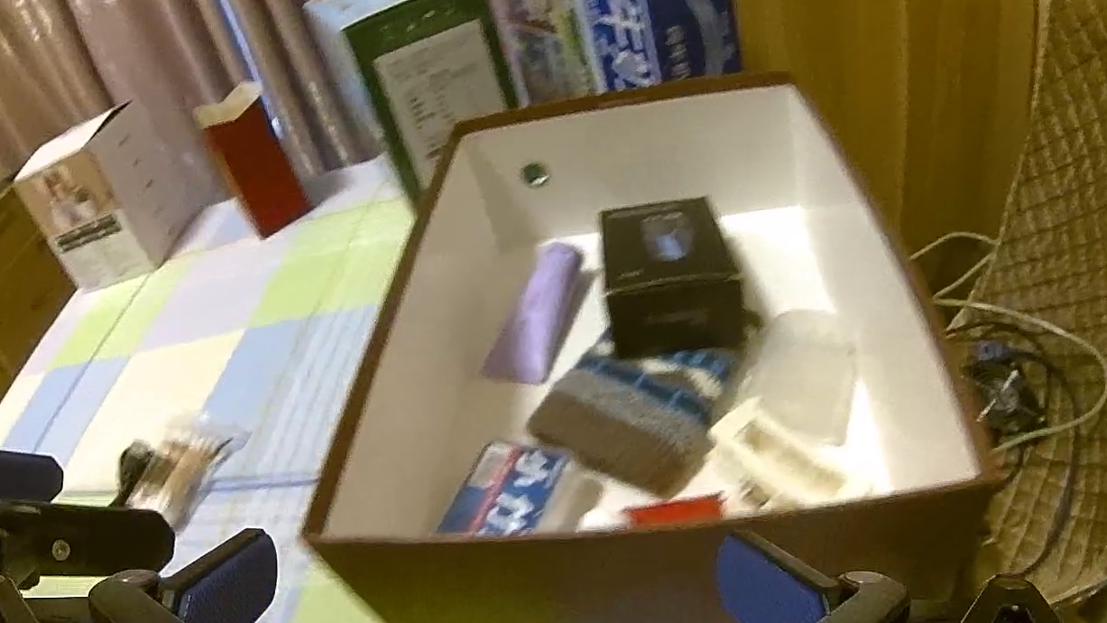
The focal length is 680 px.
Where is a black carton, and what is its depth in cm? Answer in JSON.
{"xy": [669, 273], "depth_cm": 35.8}
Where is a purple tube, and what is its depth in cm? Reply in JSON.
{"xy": [535, 312], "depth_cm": 44.6}
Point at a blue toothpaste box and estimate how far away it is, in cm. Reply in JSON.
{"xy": [508, 488], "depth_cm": 33.6}
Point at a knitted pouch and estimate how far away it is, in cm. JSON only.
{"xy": [631, 407], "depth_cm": 35.6}
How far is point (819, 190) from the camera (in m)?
0.393
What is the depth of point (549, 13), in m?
0.583
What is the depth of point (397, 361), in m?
0.330
